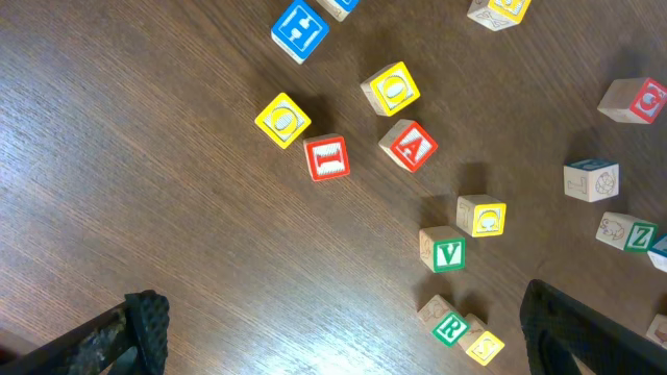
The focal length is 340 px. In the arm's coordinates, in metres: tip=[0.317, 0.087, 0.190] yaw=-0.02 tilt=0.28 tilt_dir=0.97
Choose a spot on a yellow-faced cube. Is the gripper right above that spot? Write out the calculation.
Yellow-faced cube: at (283, 121)
Spot straight below the gripper: (295, 175)
Offset right in the picture: about -0.010 m
Offset up in the picture: about 0.046 m
Picture right, in the arm's axes = (cos(yaw), sin(yaw)) = (cos(-0.02), sin(-0.02)) = (1.000, -0.020)
Picture up, in the arm's axes = (-sin(yaw), cos(yaw)) = (0.020, 1.000)
Move = offset right * picture right + offset up * picture up = -0.010 * (1.000, -0.020) + 0.046 * (0.020, 1.000) = (-0.009, 0.046) m
Goal = tip + move = (0.317, 0.087) + (-0.009, 0.046) = (0.308, 0.133) m
Length of the move = sqrt((-0.009)^2 + 0.046^2) = 0.047 m
Lined up (within 0.02 m)? 0.047 >= 0.02, so no
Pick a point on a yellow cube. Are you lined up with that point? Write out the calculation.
Yellow cube: at (487, 347)
Spot straight below the gripper: (295, 175)
Offset right in the picture: about 0.183 m
Offset up in the picture: about -0.169 m
Picture right, in the arm's axes = (cos(yaw), sin(yaw)) = (cos(-0.02), sin(-0.02)) = (1.000, -0.020)
Picture up, in the arm's axes = (-sin(yaw), cos(yaw)) = (0.020, 1.000)
Move = offset right * picture right + offset up * picture up = 0.183 * (1.000, -0.020) + (-0.169) * (0.020, 1.000) = (0.180, -0.173) m
Goal = tip + move = (0.317, 0.087) + (0.180, -0.173) = (0.497, -0.086) m
Length of the move = sqrt(0.180^2 + (-0.173)^2) = 0.250 m
Lined up (within 0.02 m)? 0.250 >= 0.02, so no
